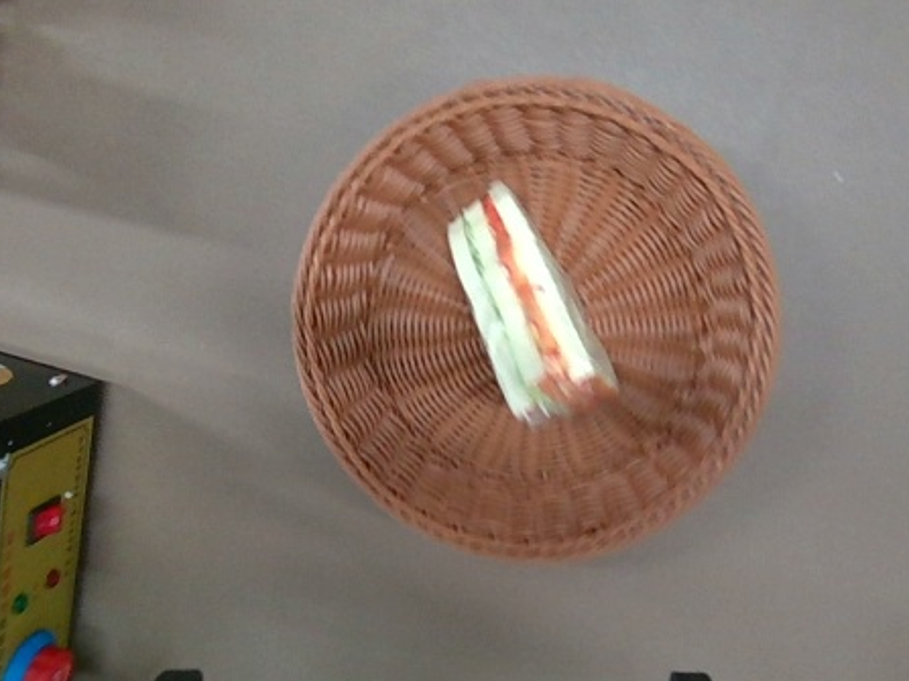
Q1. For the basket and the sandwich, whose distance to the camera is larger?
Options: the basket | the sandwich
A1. the basket

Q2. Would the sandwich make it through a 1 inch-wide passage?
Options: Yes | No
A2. No

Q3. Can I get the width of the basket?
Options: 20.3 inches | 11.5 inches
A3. 11.5 inches

